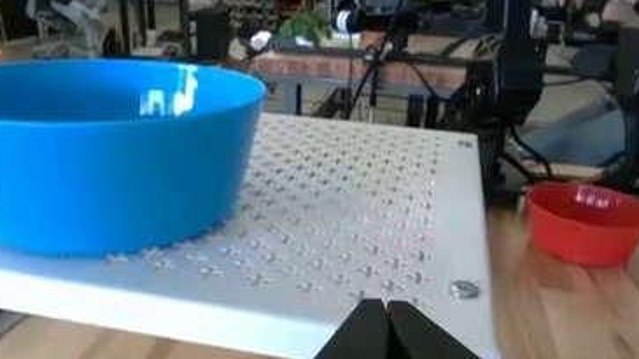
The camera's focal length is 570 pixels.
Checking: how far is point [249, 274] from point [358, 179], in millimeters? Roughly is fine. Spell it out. one hundred eight millimetres
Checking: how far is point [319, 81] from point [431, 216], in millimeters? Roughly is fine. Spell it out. one thousand six hundred ninety-two millimetres
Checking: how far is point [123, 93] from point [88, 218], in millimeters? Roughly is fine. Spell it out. one hundred millimetres
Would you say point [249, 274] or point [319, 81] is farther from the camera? point [319, 81]
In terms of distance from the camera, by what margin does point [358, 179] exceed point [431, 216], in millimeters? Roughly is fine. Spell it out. forty-three millimetres
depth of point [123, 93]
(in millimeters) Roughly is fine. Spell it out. two hundred sixty-nine millimetres
